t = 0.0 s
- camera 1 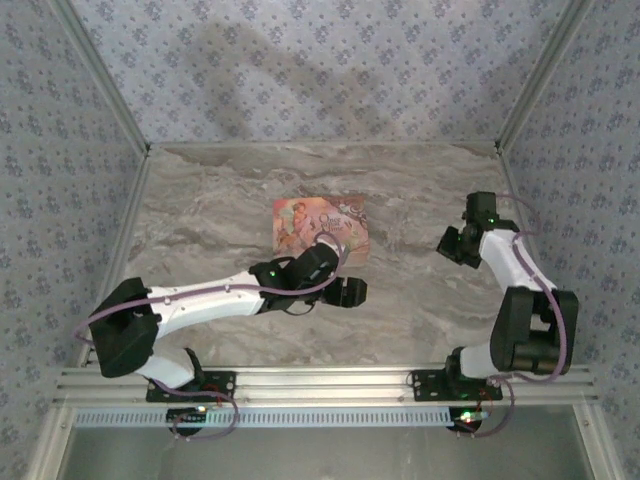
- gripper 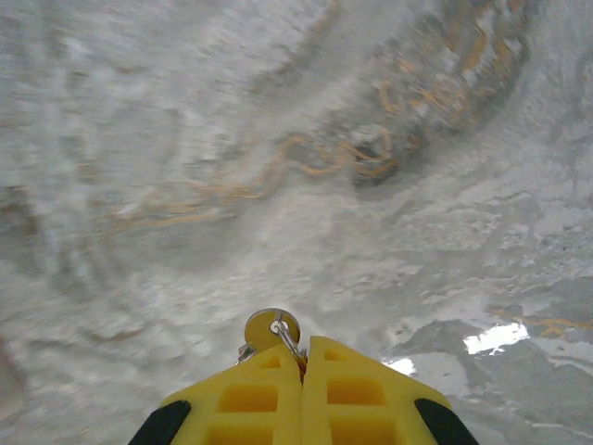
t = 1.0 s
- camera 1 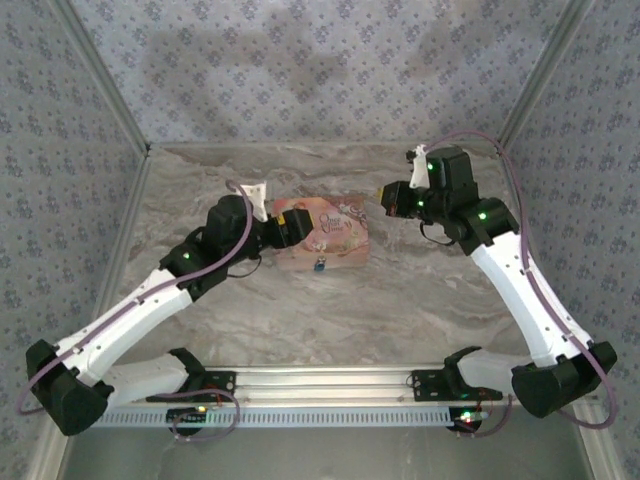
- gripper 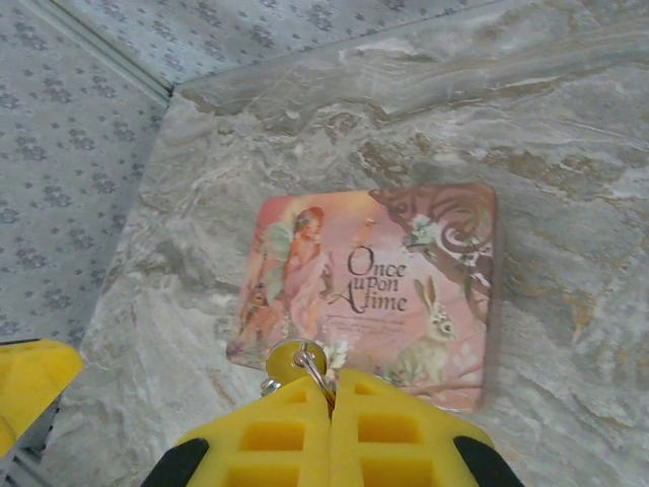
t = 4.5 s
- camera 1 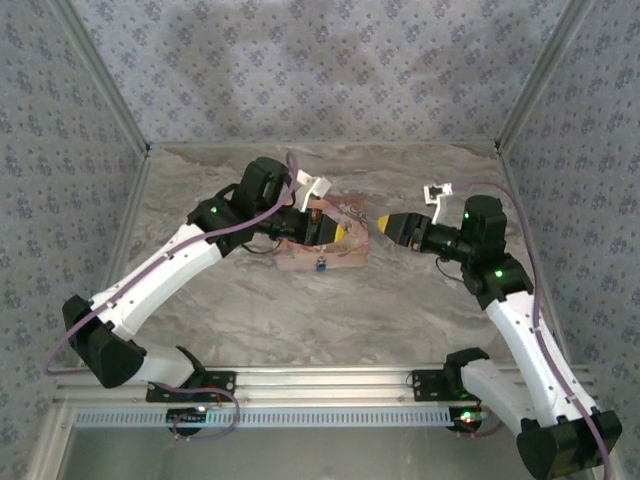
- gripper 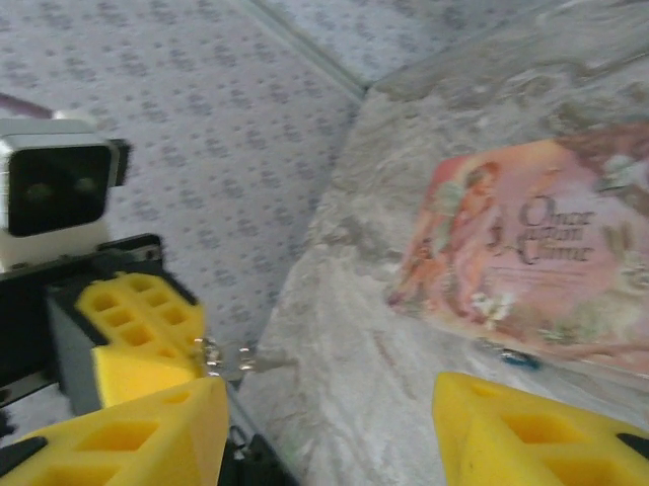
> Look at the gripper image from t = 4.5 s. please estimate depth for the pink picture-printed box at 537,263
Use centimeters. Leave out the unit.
29.9
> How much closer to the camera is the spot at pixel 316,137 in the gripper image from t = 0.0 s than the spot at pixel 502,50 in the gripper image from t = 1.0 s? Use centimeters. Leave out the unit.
29.8
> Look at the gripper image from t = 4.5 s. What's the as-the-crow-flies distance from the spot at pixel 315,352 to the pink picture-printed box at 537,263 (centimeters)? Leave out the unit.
40.3
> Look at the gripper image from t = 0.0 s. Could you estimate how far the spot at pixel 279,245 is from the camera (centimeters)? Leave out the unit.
16.3
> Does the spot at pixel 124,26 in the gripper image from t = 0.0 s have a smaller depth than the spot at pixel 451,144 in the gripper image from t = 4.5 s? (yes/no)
yes
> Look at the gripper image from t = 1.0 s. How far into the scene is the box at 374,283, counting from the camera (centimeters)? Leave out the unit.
34.1
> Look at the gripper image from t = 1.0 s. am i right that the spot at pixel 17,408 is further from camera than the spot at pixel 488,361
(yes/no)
no
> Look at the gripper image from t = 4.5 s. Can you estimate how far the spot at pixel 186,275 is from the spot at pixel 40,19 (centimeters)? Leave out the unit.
49.4
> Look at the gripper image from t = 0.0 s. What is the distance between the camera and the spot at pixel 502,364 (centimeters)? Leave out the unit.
14.8
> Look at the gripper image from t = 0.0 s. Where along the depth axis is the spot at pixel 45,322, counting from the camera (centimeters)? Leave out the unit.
20.3
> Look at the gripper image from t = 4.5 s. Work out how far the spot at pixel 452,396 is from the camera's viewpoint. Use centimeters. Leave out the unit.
8.0
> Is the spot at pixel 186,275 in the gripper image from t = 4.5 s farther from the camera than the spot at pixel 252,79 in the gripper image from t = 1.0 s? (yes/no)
yes
